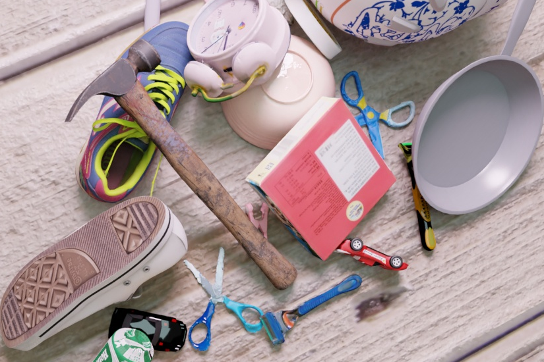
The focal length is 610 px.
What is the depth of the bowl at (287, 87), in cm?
74.9
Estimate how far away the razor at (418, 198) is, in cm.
78.9
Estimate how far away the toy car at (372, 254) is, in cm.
76.4
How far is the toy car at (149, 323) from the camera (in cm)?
72.1
